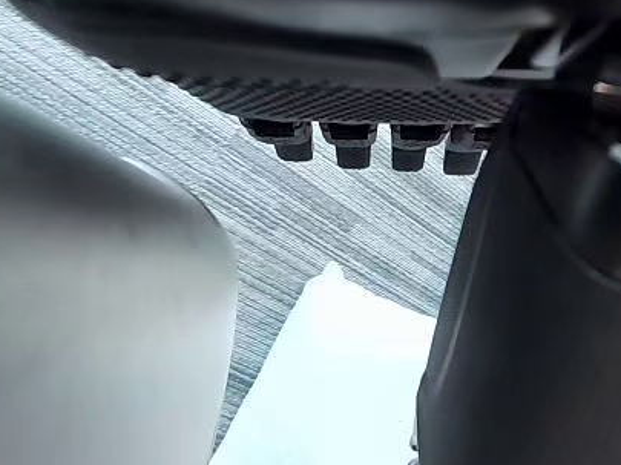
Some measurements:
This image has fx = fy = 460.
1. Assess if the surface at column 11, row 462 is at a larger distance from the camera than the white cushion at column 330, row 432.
nope
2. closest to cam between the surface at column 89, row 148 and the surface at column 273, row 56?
surface at column 273, row 56
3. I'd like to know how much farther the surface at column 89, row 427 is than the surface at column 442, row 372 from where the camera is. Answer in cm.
4.9
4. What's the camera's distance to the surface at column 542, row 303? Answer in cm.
4.7
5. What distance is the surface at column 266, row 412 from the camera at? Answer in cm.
51.6
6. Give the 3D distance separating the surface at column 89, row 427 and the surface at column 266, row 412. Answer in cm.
42.5
